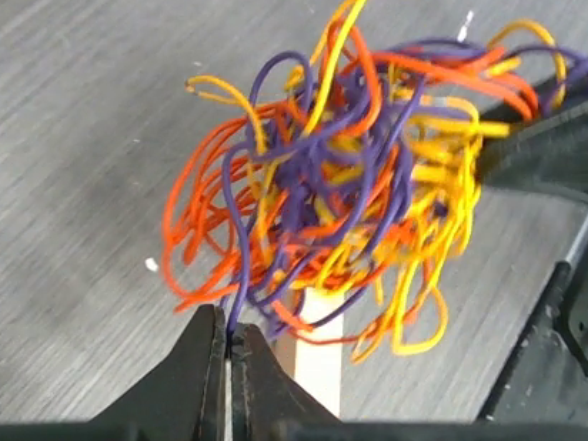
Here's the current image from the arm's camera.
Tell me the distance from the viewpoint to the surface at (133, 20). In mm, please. 229
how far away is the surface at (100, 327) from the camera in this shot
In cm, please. 21
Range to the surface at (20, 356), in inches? 7
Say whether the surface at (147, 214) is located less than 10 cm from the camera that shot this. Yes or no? no
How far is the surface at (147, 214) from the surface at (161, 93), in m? 0.05
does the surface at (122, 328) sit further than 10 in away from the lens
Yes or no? no
